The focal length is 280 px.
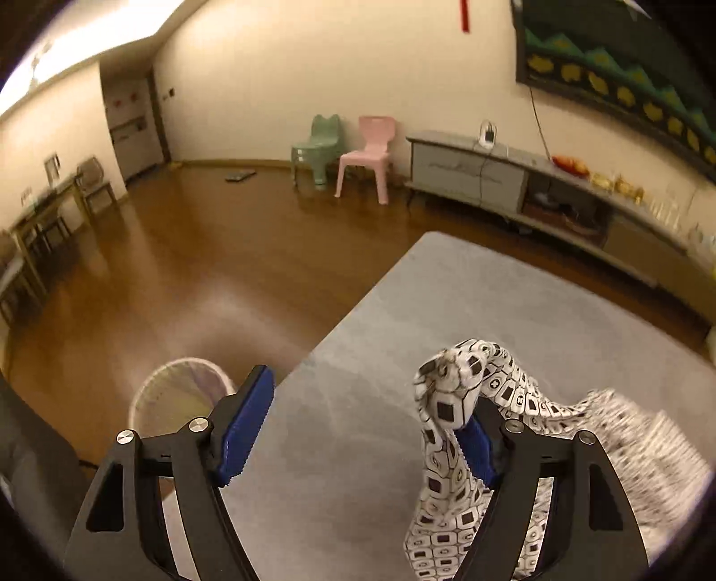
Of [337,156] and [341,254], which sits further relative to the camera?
[337,156]

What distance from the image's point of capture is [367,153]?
177.4 centimetres

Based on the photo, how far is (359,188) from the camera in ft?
6.660

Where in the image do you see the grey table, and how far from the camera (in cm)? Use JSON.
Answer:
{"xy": [515, 304], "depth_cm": 38.9}

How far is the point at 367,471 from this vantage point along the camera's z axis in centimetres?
24.8

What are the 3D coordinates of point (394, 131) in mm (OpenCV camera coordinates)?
(292, -1143, 1684)

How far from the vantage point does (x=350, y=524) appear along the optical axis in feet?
0.673

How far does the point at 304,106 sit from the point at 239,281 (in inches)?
65.42

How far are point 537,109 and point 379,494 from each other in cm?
177.9

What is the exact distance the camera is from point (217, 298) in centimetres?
126.8

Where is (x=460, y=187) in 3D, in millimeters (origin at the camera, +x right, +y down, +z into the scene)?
(595, -589, 1372)

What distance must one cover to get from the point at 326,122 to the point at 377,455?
231.0cm

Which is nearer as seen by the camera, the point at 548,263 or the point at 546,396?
the point at 546,396

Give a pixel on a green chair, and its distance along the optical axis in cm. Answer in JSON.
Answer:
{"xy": [320, 148], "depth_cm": 192.3}

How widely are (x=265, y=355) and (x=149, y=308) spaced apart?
86.0 cm

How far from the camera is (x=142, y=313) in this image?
1.238 metres

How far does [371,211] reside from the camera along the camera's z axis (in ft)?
5.725

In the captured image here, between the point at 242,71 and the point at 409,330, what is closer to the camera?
the point at 409,330

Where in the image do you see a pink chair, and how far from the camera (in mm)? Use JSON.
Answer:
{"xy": [366, 153], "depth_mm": 1756}

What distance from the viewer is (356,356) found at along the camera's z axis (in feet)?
1.161

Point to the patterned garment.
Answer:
(452, 393)

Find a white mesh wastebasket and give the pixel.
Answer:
(179, 393)

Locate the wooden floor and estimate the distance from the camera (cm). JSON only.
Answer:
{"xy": [179, 268], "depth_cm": 149.9}
